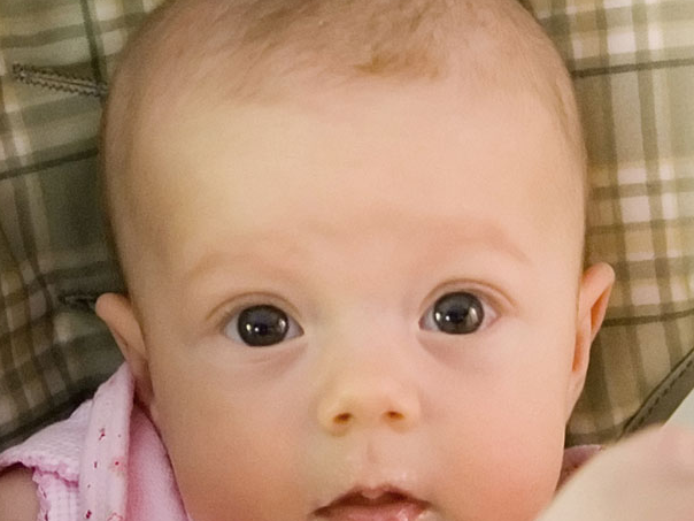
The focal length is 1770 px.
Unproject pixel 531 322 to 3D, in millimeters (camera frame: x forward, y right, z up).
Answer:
(832, 86, -29)

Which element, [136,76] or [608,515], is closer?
[608,515]

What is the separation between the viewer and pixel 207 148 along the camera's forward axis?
2.67 ft

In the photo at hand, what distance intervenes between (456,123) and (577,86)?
0.35 feet

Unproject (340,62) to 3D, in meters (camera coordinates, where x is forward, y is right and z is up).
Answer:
(0.81, 0.00, 0.09)

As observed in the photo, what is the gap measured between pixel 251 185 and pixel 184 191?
34mm

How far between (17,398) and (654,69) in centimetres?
36

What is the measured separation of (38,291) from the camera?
91 centimetres

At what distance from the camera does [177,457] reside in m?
0.84

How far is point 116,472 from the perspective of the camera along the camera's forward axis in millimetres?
856

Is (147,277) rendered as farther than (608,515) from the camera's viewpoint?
Yes

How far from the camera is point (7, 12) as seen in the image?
0.85 meters

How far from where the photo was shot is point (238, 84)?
81 centimetres

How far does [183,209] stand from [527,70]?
17 centimetres

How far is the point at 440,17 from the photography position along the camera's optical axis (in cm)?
83

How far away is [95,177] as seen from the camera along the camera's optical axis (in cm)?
89

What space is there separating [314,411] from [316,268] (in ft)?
0.21

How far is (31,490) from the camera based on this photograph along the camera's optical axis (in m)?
0.88

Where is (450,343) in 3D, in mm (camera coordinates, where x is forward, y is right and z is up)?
(812, 48, -38)

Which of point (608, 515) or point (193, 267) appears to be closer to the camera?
point (608, 515)

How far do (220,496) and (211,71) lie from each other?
0.64 feet
